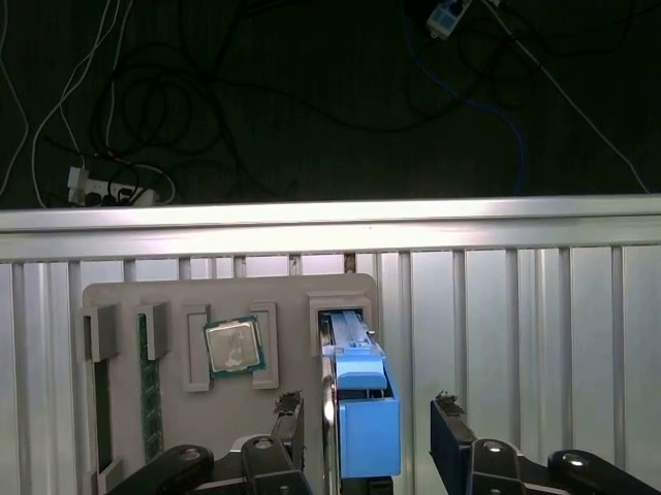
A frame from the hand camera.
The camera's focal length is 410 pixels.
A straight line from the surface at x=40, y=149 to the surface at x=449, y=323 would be 123.0 centimetres long.
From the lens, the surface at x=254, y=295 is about 28.5 centimetres away.
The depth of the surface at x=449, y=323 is 29.6 centimetres.
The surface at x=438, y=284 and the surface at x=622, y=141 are 114.8 centimetres apart.
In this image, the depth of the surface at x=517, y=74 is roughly 110.6 centimetres.
